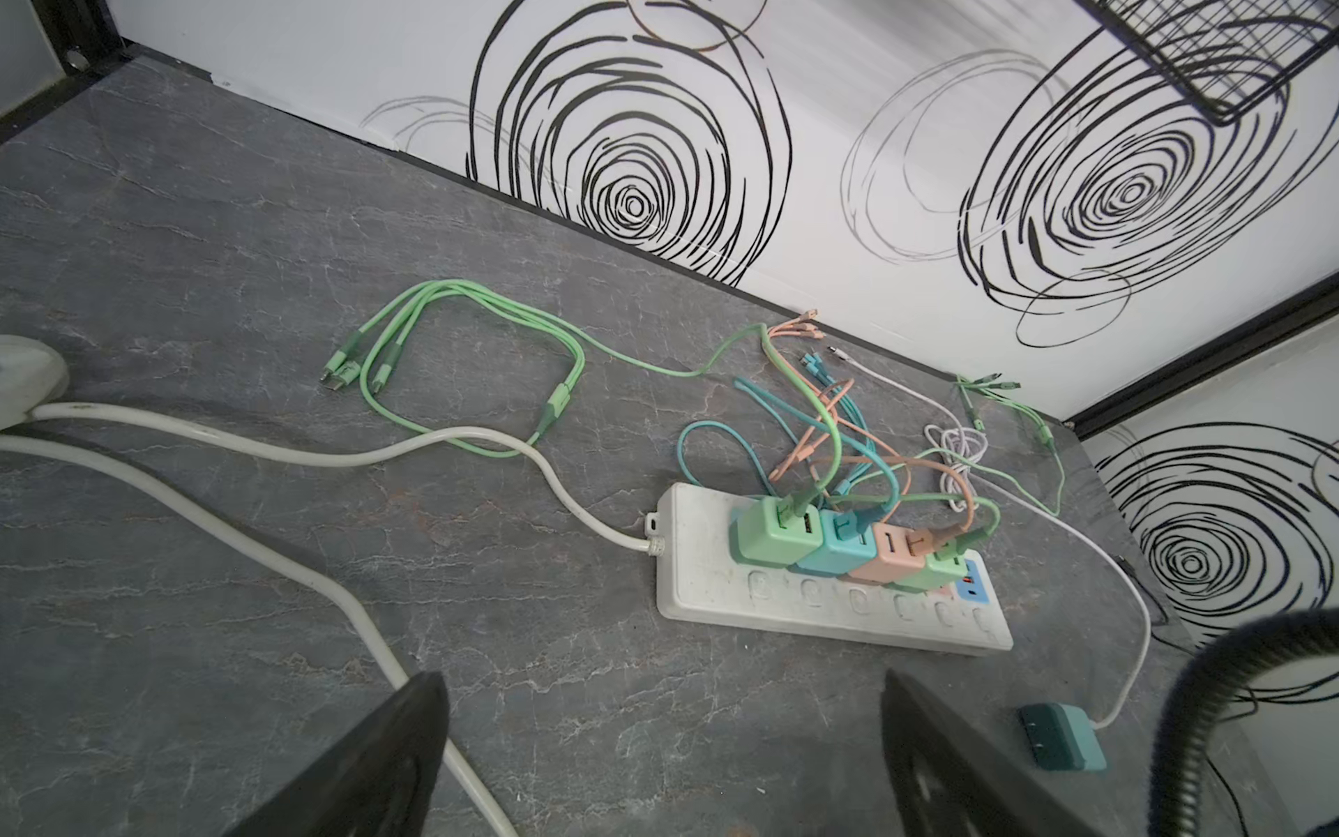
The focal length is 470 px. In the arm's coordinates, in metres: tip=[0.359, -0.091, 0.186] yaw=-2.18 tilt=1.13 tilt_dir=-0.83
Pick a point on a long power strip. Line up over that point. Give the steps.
Long power strip: at (723, 580)
Spot straight below the gripper: (505, 748)
Gap right in the image ≈ 0.112 m
Gap up in the image ≈ 0.083 m
Image right, in the arm's axes = (cos(yaw), sin(yaw)) = (cos(-2.18), sin(-2.18)) = (-0.572, -0.820)
Image up, in the arm's axes = (-sin(yaw), cos(yaw)) = (0.820, -0.572)
Move = gap right * image right + gap up * image up = 0.112 * (-0.572, -0.820) + 0.083 * (0.820, -0.572) = (0.004, -0.139) m
Goal = tip + move = (0.359, -0.091) + (0.004, -0.139) = (0.363, -0.230) m
Distance to move = sqrt(0.004^2 + (-0.139)^2) = 0.139 m
Lined up before moving (within 0.02 m)? 0.139 >= 0.02, so no
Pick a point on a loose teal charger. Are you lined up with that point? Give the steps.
Loose teal charger: at (1061, 737)
Spot straight below the gripper: (505, 748)
Gap right in the image ≈ 0.407 m
Gap up in the image ≈ 0.009 m
Image right, in the arm's axes = (cos(yaw), sin(yaw)) = (cos(-2.18), sin(-2.18)) = (-0.572, -0.820)
Image up, in the arm's axes = (-sin(yaw), cos(yaw)) = (0.820, -0.572)
Move = gap right * image right + gap up * image up = 0.407 * (-0.572, -0.820) + 0.009 * (0.820, -0.572) = (-0.225, -0.339) m
Goal = tip + move = (0.359, -0.091) + (-0.225, -0.339) = (0.134, -0.430) m
Distance to move = sqrt((-0.225)^2 + (-0.339)^2) = 0.407 m
Lined up (within 0.02 m)? 0.407 >= 0.02, so no
